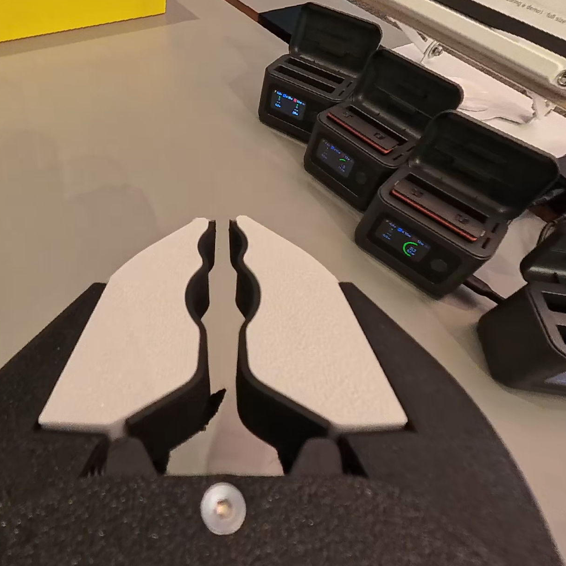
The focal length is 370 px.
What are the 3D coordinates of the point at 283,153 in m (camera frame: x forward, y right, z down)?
(0.330, -0.001, -0.117)

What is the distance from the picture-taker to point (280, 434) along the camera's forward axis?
75 millimetres

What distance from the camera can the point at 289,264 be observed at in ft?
0.340

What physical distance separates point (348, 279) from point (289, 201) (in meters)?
0.079

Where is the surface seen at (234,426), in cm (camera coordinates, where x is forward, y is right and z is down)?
(20.3, -2.7, 7.4)

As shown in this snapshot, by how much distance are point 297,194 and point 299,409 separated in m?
0.254

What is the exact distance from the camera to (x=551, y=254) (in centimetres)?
22.7

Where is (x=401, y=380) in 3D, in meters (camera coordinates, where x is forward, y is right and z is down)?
(0.077, 0.022, 0.018)

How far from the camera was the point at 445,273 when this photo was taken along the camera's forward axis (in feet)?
0.845

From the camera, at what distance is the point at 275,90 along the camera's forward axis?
317 mm

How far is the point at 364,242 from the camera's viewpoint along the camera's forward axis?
280mm

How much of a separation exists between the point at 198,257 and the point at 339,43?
311mm

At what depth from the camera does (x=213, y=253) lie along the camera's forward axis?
12.4 cm

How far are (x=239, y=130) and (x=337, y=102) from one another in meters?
0.090

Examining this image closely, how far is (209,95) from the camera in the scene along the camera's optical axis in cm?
35.6

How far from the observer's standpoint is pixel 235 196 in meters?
0.290
